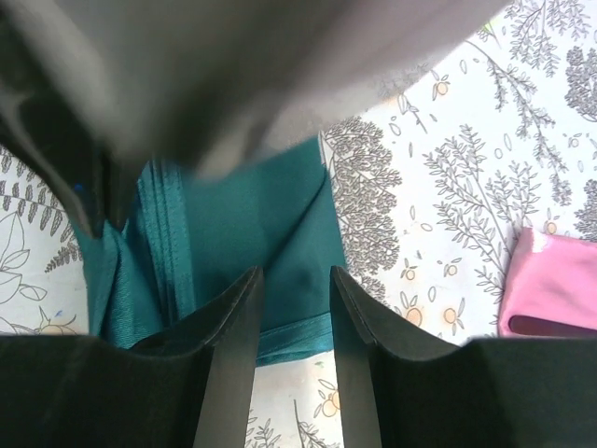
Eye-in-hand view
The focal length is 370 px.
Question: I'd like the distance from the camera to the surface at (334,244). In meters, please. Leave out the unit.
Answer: 0.192

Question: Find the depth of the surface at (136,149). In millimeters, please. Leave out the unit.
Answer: 115

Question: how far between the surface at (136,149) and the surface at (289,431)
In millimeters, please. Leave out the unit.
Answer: 151

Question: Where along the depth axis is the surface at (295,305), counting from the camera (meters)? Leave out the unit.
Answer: 0.179

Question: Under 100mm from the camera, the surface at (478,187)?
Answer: No.

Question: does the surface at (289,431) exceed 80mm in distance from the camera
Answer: Yes.

